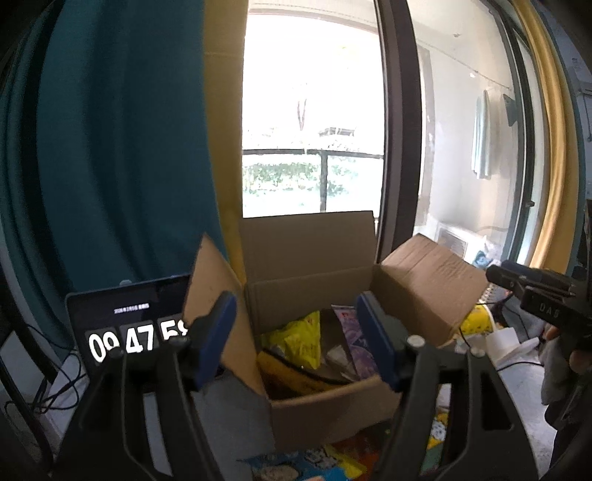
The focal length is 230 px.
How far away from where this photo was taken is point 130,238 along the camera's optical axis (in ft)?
0.918

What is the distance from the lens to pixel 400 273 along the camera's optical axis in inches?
15.37

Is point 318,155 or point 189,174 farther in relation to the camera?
point 318,155

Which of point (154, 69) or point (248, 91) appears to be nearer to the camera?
point (154, 69)

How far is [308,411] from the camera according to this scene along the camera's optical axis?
175 mm

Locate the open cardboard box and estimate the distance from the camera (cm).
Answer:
[315,259], 41.2 cm

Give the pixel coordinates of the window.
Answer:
(311, 111)

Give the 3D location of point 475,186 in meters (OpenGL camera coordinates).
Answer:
(1.745, 0.509, -1.623)

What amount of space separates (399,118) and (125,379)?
21.59 inches

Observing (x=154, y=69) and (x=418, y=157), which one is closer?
(x=154, y=69)

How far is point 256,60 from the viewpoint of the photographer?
1250 mm

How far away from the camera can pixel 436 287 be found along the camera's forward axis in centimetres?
31.9

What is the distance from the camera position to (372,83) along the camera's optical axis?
1.608 metres

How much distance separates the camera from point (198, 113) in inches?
8.91

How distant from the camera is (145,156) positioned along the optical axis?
0.771ft

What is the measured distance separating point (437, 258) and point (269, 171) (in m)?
1.613

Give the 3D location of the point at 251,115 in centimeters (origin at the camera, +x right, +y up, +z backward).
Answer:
(-32.3, 94.5, -154.2)

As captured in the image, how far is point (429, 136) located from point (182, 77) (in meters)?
2.281

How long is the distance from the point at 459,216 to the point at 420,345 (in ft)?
8.224
